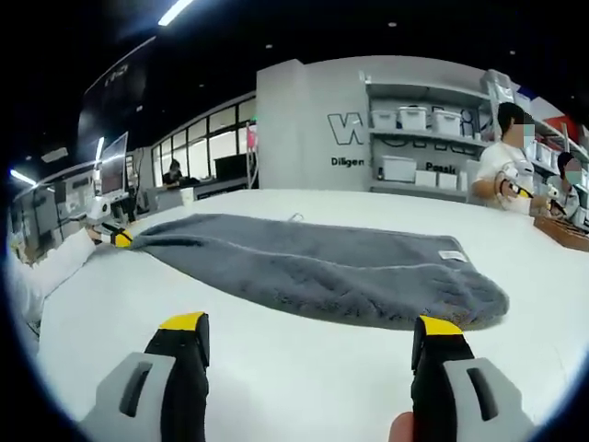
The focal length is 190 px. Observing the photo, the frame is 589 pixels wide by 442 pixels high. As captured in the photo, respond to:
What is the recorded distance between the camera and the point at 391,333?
0.146m

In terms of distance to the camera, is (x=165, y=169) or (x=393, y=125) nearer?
(x=393, y=125)

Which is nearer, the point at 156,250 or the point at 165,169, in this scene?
the point at 156,250

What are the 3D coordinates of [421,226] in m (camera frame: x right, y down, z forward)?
(0.277, -0.007, 0.408)

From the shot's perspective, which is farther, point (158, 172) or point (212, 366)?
point (158, 172)

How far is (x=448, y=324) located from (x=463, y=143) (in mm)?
2747

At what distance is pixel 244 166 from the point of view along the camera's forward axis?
11.864 feet

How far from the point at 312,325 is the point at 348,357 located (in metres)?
0.049

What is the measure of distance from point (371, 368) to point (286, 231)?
0.995 feet

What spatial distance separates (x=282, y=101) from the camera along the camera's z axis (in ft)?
7.959

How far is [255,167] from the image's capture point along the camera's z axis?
2.787m

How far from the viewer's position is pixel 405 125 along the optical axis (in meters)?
1.550

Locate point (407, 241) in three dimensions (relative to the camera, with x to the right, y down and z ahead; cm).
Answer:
(18.2, 2.1, 31.6)

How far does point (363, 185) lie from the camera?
8.236 feet

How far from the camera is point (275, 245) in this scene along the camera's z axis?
12.90 inches

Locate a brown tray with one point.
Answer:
[562, 231]

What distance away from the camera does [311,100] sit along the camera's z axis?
237.0 cm

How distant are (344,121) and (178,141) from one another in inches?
197.96
